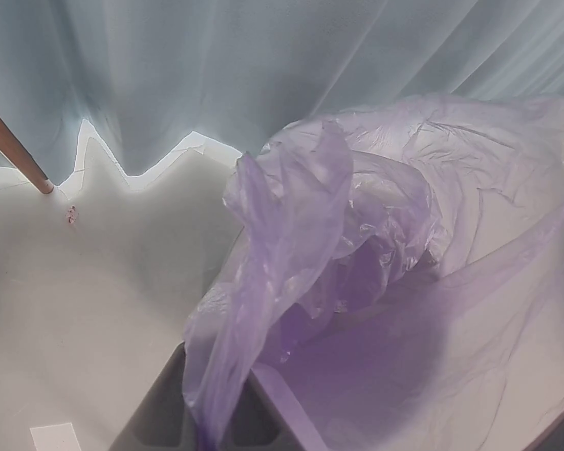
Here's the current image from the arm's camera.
Depth to the surface at <48, 63>, please. (Unit: centimetres)

around 17.4 cm

Looking at this photo, what's the depth of the surface at <250, 148>, in centimetres?

around 43.0 cm

What's the distance from my viewpoint to the surface at <58, 52>, in centimetres?

around 18.4 cm

